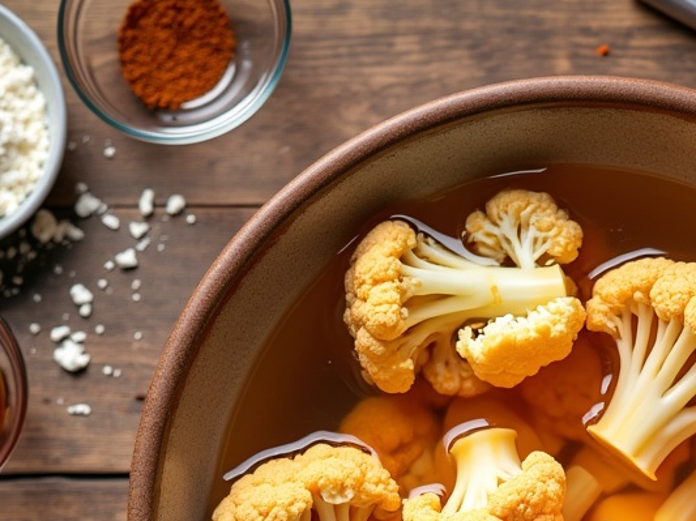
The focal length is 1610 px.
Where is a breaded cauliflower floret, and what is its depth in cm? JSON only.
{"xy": [464, 298], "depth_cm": 50.9}
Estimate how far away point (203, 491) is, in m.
0.51
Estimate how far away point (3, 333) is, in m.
0.53
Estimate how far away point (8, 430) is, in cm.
53.5
